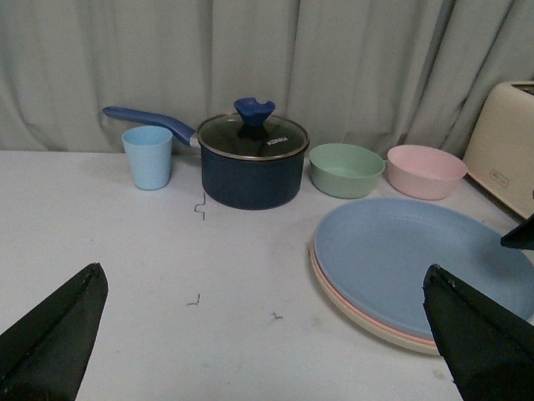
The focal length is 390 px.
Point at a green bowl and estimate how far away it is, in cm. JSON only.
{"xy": [335, 162], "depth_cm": 67.7}
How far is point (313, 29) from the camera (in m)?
0.573
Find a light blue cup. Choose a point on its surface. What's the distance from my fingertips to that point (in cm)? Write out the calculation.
Where the fingertips would meet: pixel (255, 267), depth ≈ 10.2 cm
Light blue cup: pixel (148, 142), depth ≈ 62.8 cm
Forward = object depth − fingertip depth = 62.8 − 10.2 = 52.6 cm
Right of the fingertips ≈ -12.5 cm
Down from the fingertips ≈ -9.0 cm
Straight-line distance = √(forward² + right² + down²) = √(52.6² + (-12.5)² + (-9.0)²) = 54.8 cm
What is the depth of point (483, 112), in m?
0.632
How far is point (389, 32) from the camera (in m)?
0.599
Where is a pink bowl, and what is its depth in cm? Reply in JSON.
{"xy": [429, 183], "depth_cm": 59.7}
